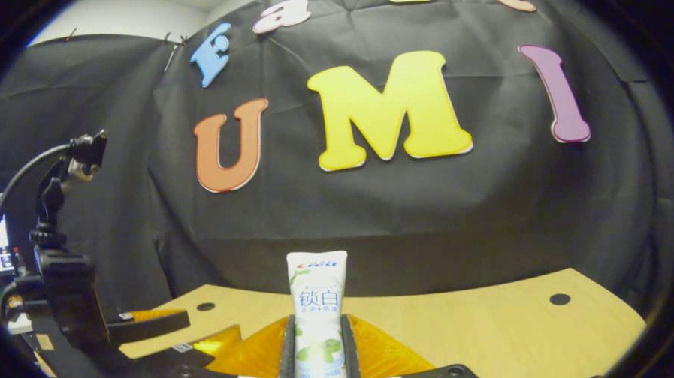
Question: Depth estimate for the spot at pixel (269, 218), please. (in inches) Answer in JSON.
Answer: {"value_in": 23.4}

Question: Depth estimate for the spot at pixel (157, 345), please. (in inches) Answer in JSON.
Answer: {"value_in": 10.5}

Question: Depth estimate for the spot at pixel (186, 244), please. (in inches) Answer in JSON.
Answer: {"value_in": 27.7}

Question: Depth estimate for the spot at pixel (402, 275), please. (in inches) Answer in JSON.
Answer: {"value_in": 19.5}

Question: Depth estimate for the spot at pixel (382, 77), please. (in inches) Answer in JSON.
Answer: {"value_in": 21.0}

